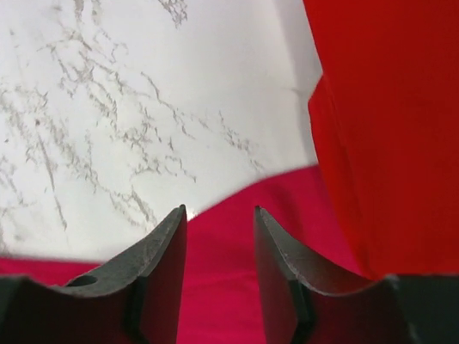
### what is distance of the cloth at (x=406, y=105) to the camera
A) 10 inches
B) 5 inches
B)

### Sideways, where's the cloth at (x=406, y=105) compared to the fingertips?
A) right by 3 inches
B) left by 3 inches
A)

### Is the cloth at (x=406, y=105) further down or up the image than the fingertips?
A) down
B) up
B)

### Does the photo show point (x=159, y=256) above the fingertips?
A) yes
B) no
B)

